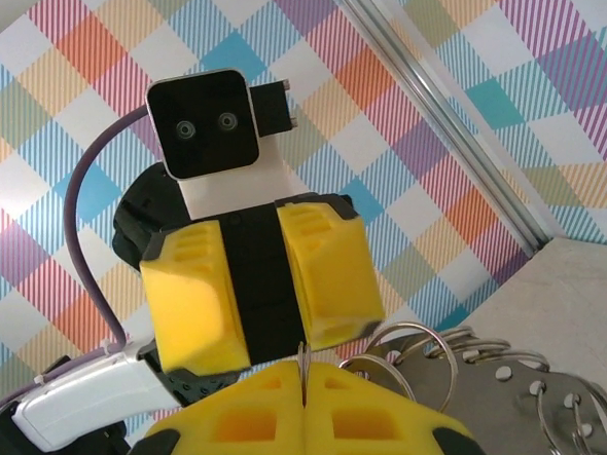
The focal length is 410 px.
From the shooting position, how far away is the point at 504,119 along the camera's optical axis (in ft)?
2.196

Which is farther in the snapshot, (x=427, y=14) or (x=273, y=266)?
(x=427, y=14)

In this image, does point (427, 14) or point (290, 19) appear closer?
point (427, 14)

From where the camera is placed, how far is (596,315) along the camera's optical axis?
1.885ft

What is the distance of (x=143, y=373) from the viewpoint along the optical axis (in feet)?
0.952

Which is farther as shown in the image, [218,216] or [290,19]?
[290,19]

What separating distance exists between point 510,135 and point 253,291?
658mm

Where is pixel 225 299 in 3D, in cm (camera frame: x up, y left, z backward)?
(-1.8, 2.0, -10.1)

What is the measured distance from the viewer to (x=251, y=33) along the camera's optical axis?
735mm

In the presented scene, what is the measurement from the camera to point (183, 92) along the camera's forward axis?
168 millimetres

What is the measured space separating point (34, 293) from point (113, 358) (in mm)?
543

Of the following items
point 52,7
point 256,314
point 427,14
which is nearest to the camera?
point 256,314

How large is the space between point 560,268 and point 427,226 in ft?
0.785

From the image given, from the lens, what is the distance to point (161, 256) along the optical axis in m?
0.128

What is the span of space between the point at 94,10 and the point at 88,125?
0.647ft

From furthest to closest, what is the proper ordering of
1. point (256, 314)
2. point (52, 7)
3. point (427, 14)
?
point (52, 7) → point (427, 14) → point (256, 314)

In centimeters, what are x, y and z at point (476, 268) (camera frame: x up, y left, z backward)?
(-8.6, -36.1, -84.3)

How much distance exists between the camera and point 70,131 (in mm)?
708

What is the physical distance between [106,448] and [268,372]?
41.7 centimetres

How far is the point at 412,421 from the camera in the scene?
6.5 centimetres

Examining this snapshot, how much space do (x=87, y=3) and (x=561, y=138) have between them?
2.622 feet

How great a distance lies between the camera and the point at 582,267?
668mm

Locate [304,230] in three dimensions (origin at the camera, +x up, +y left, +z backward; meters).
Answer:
(-0.001, 0.000, -0.131)
